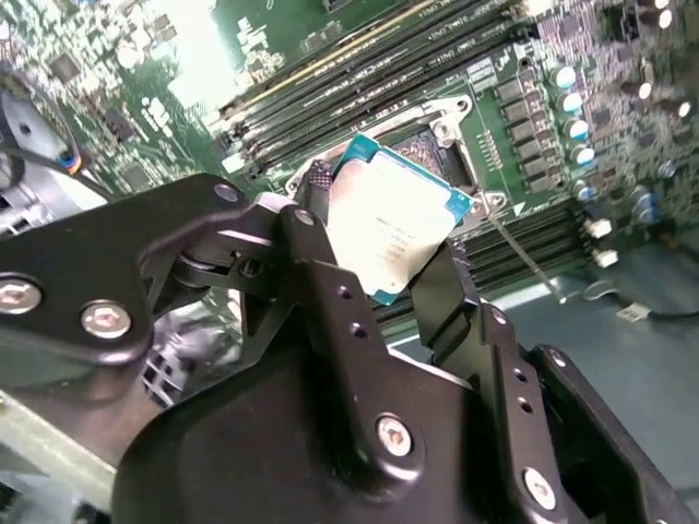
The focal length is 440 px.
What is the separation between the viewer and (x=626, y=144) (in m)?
0.213

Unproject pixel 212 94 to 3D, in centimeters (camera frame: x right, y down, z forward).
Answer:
(-6.5, -8.0, 20.9)

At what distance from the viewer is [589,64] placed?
19.4 cm

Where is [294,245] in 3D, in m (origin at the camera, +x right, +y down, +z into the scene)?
(-0.012, -0.003, 0.098)

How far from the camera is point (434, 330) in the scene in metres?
0.133

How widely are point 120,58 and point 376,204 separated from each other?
152mm

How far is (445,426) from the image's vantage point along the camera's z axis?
7.8cm

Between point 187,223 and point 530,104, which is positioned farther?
point 530,104

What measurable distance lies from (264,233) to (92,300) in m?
0.049

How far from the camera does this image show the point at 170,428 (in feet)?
0.184

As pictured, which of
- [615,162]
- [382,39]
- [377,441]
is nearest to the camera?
[377,441]

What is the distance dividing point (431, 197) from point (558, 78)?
103mm

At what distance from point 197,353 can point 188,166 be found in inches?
6.19

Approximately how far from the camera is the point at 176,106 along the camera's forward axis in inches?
8.38

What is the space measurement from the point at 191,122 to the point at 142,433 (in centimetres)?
19.1

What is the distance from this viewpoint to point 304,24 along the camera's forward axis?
191 mm

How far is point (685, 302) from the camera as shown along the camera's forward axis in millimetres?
203

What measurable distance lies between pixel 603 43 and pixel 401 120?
0.308 feet

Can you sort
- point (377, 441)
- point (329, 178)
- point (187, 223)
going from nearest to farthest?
point (377, 441)
point (187, 223)
point (329, 178)

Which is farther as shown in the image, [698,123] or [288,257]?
[698,123]

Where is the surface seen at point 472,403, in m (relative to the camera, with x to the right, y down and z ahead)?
(0.025, 0.029, 0.087)

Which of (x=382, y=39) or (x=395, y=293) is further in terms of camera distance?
(x=382, y=39)

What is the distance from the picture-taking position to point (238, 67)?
0.202 m
